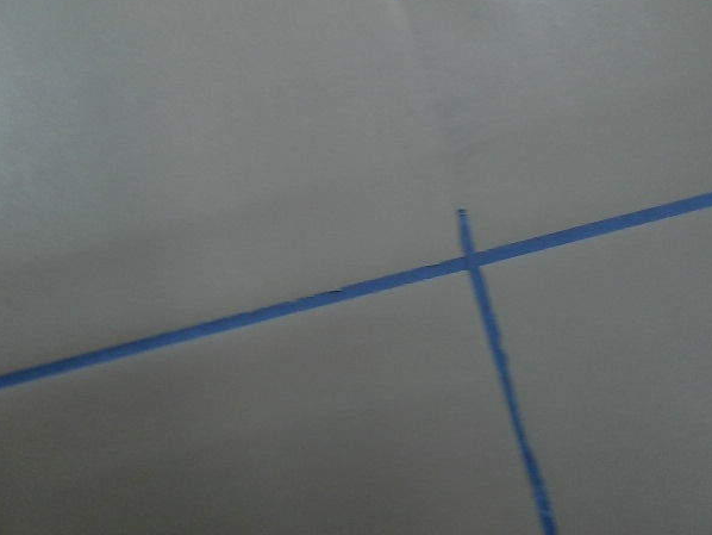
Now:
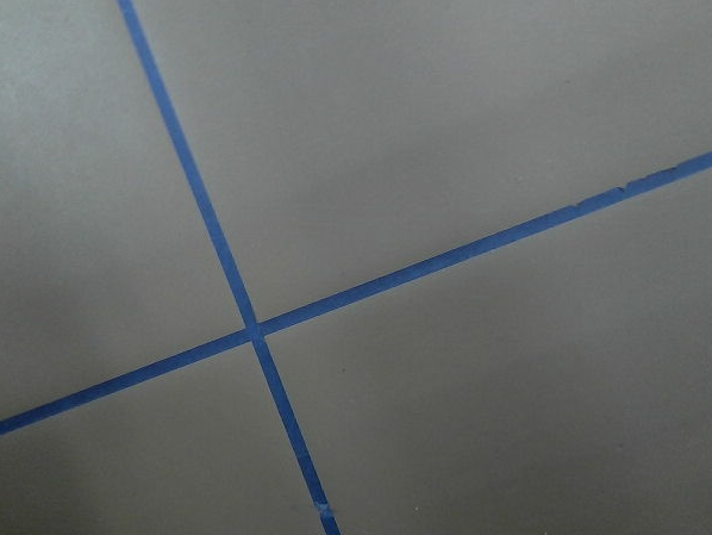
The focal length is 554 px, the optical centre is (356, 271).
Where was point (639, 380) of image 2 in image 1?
[290, 483]
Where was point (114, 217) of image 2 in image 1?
out of view
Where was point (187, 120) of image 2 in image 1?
out of view
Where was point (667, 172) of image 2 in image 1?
[334, 293]
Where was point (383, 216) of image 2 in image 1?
[85, 300]
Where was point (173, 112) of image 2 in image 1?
out of view
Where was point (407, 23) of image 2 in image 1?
[131, 134]
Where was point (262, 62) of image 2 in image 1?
[3, 151]
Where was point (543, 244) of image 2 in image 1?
[220, 345]
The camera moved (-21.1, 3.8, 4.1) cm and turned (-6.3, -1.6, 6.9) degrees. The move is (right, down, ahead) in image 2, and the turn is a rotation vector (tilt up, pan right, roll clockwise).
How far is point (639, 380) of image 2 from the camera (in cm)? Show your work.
In image 1: (290, 483)
Lens distortion: small
With the camera's turn undone = (290, 483) rotated by (6.3, 1.6, -6.9) degrees = (329, 421)
Shift in x = 329 − 639 = -310 px
Pixels from centre = 329 − 356 = -27 px
Depth = (focal length × move right − pixels from centre × move ahead) ÷ shift = (554 × (-21.1) − (-27) × 4.1) ÷ (-310) = (-11689.4 − (-110.7)) ÷ (-310) = -11578.7 ÷ (-310) = 37.4 cm
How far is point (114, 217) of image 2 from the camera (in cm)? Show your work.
In image 1: out of view, so can't triangulate
Depth by eye ≈ 40.1 cm
